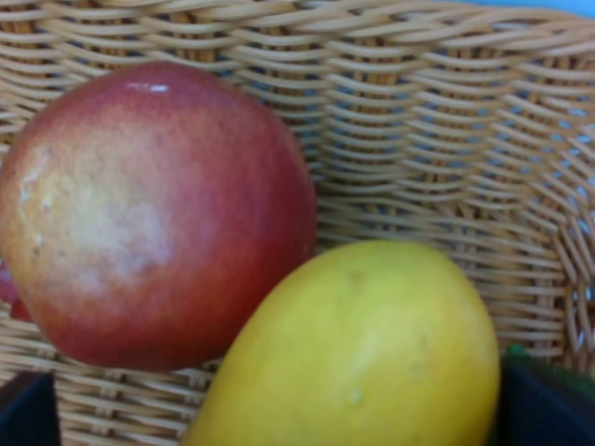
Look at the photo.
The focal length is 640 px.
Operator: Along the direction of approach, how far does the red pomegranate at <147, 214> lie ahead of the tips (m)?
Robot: 0.026 meters
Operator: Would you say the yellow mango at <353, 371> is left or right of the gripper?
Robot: right
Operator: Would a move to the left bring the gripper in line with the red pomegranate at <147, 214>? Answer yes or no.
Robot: yes
